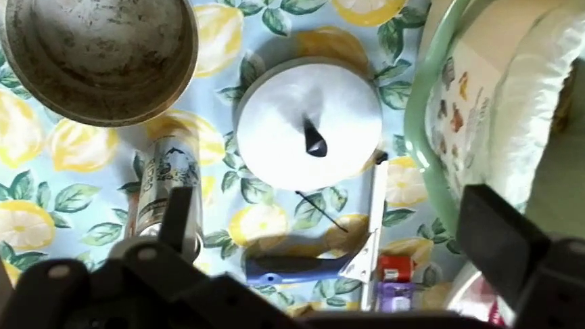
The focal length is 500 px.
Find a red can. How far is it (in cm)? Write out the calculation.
Location: (393, 264)
Endpoints: (377, 268), (413, 269)
Size in pixels = √((413 - 377)² + (269 - 268)²) = 36 px
True size ≈ 4.7 cm
Depth = focal length · true size / size in pixels = 500 · 4.7 / 36 = 65.3 cm
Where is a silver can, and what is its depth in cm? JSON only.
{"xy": [171, 170], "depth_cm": 44.5}
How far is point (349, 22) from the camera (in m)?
0.48
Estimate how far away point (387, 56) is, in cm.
49.8
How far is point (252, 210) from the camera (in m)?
0.59
